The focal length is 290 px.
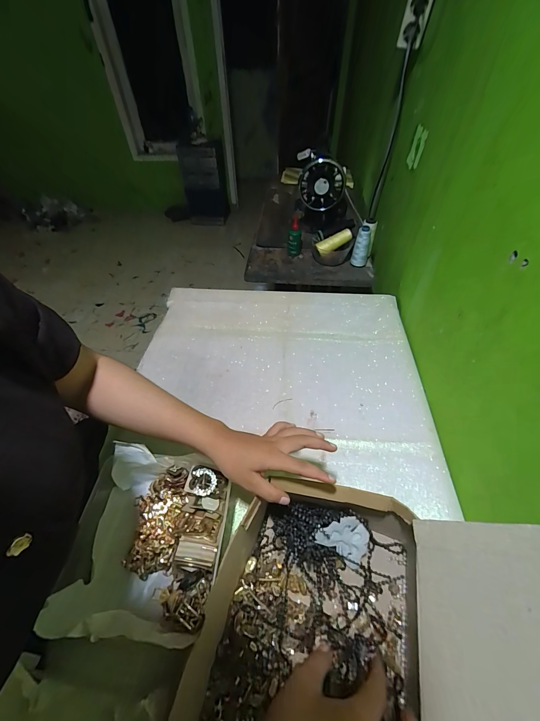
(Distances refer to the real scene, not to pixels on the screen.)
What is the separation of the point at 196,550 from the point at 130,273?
209.7cm

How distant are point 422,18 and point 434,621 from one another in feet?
3.231

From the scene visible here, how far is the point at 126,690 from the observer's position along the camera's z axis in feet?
1.002

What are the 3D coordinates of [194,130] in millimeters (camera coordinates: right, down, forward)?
(-548, -1667, 2092)

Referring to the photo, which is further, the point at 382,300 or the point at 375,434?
the point at 382,300

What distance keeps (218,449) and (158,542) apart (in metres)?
0.180

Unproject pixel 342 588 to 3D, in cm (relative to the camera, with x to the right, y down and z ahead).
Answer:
(9.3, 29.2, 36.9)

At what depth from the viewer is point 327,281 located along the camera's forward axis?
838mm

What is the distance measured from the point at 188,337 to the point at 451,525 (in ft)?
1.941

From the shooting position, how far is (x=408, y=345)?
654 millimetres

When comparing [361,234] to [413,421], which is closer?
[413,421]

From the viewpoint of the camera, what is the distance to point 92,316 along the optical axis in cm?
183.8

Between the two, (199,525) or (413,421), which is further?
(413,421)

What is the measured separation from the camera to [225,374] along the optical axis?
621mm

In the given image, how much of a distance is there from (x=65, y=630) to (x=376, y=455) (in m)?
0.459

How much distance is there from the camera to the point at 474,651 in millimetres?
235

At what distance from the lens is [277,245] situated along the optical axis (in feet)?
3.057

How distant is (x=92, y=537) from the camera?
401mm

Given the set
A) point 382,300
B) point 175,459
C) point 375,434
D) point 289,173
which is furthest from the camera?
point 289,173

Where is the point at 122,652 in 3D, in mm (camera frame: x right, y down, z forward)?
(-170, 337, 333)

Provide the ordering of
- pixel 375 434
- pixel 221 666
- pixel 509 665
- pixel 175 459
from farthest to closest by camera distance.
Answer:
pixel 375 434
pixel 175 459
pixel 221 666
pixel 509 665

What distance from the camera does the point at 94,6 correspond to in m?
1.727

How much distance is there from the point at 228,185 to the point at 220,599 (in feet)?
9.161
